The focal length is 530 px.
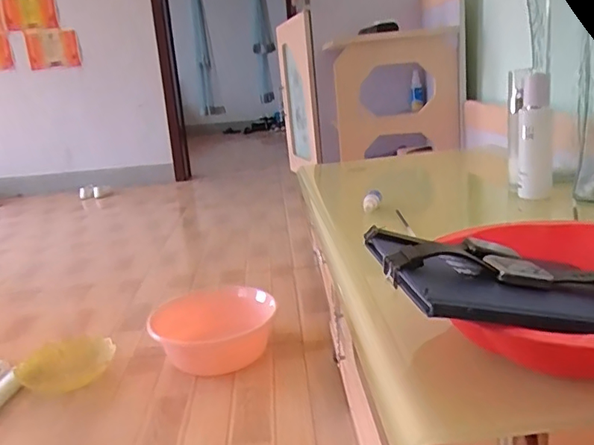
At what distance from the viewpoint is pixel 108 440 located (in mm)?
1196

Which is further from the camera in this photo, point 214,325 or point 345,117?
point 214,325

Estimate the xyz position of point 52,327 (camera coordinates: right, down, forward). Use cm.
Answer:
(-85.9, 36.9, 186.8)

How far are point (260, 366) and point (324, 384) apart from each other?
0.177m

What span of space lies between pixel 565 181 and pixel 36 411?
1.332 metres

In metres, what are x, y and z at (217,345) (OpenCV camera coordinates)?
(-0.210, 0.325, 1.406)

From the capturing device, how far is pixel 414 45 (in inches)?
44.86

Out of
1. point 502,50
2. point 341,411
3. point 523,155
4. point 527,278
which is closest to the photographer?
point 527,278

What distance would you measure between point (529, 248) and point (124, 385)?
1.255m

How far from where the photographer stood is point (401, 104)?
1.308 meters

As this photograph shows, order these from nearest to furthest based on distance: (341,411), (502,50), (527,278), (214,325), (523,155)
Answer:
(527,278) < (523,155) < (502,50) < (341,411) < (214,325)

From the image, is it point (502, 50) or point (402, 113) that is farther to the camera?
point (402, 113)

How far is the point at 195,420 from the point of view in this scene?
1.219 meters

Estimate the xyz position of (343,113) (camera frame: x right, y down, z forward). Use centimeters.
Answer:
(10.9, -25.3, 123.8)

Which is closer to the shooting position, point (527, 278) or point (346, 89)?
point (527, 278)

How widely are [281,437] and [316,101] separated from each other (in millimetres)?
884

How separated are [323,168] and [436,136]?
0.373 metres

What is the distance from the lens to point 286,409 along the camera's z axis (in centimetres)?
122.4

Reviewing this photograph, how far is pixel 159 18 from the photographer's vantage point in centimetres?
253.8

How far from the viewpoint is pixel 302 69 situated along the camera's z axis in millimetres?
1489

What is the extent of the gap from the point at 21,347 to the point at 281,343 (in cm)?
94.5

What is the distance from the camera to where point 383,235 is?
0.388 m

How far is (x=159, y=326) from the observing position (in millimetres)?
1501
